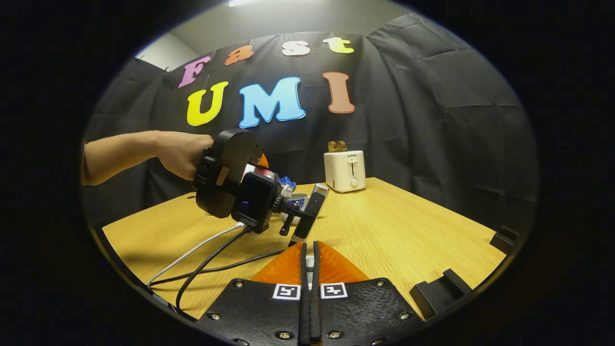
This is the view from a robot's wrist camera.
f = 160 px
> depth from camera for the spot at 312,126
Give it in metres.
0.736 m, roughly.
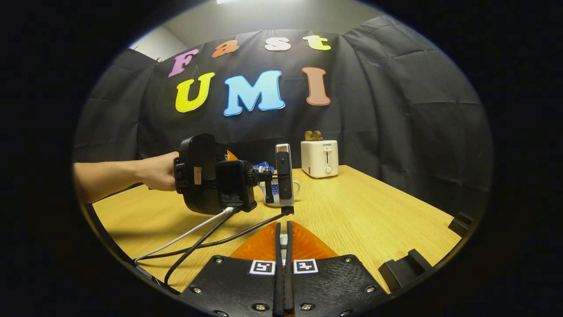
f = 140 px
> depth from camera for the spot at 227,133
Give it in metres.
0.733 m, roughly.
